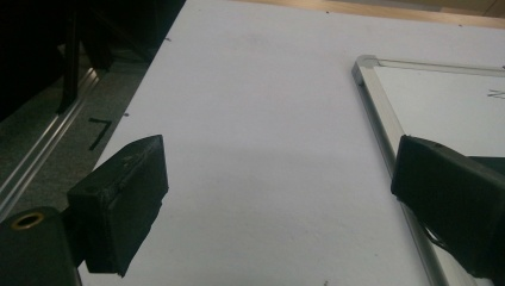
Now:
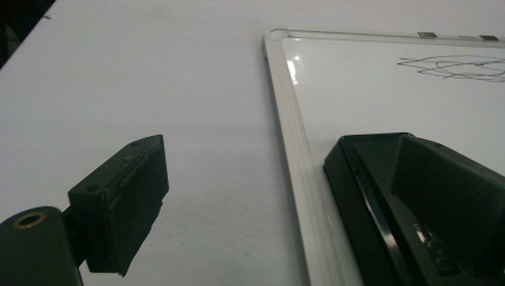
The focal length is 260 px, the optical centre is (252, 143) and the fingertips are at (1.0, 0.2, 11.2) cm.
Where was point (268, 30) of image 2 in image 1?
[361, 58]
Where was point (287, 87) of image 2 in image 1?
[388, 111]
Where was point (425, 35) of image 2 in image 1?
out of view
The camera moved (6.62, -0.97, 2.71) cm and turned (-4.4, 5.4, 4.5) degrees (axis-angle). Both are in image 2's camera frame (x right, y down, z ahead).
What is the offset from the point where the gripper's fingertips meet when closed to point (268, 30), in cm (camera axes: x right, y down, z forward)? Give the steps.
In image 1: (361, 58)
Lens distortion: small
With the camera's turn undone = (361, 58) rotated by (4.4, -5.4, -4.5) degrees = (328, 31)
Parallax in x = 328 - 268 = 60 px
Pixels from centre = 328 - 252 = 76 px
Depth = (focal length * move right - pixels from centre * move ahead) / parallax = (260 * 6.62 - 76 * 2.71) / 60 = (1721.2 - 205.96) / 60 = 1515.24 / 60 = 25.3 cm
Right of the camera = (x - centre x) * depth / focal length = (268 - 252) * 25.3 / 260 = 1.6 cm
Down from the camera = (y - centre y) * depth / focal length = (30 - 143) * 25.3 / 260 = -11.0 cm
Offset = (right, down, depth) - fingertips = (1.6, -11.0, 25.3) - (1.0, 0.2, 11.2) = (0.6, -11.2, 14.1) cm
Would closing now pinch that exact spot? no
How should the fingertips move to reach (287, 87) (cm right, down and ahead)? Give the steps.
In image 1: (388, 111)
Lens distortion: small
With the camera's turn undone = (388, 111) rotated by (4.4, -5.4, -4.5) degrees = (356, 83)
Parallax in x = 356 - 287 = 69 px
Pixels from centre = 356 - 252 = 104 px
Depth = (focal length * move right - pixels from centre * move ahead) / parallax = (260 * 6.62 - 104 * 2.71) / 69 = (1721.2 - 281.84) / 69 = 1439.36 / 69 = 20.9 cm
Right of the camera = (x - centre x) * depth / focal length = (287 - 252) * 20.9 / 260 = 2.8 cm
Down from the camera = (y - centre y) * depth / focal length = (87 - 143) * 20.9 / 260 = -4.5 cm
Offset = (right, down, depth) - fingertips = (2.8, -4.5, 20.9) - (1.0, 0.2, 11.2) = (1.8, -4.7, 9.7) cm
Would closing now pinch that exact spot? no
